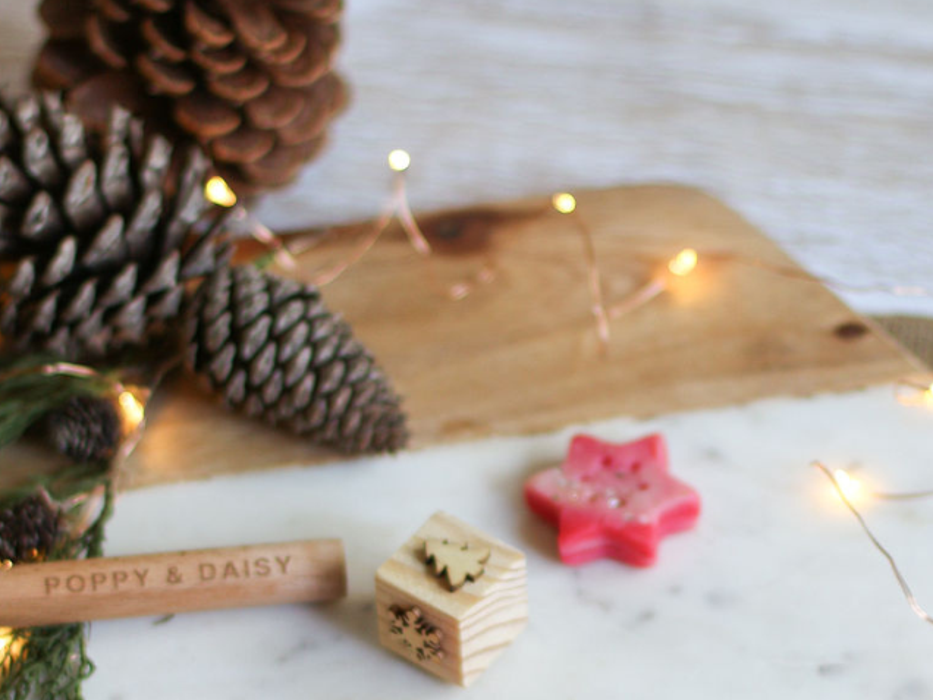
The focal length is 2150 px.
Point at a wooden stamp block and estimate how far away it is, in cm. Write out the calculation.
Pixel: (451, 599)
Edge pixels: (429, 674), (471, 529)
Apparent size = sqrt((471 - 429)^2 + (674 - 529)^2) = 151 px
Actual size ≈ 3.7 cm
Depth = focal length * actual size / apparent size = 2150 * 3.7 / 151 = 52.7 cm
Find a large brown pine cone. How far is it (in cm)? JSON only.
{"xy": [63, 219], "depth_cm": 58.9}
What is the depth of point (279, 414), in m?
0.591
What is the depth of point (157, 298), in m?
0.597
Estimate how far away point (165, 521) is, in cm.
58.2
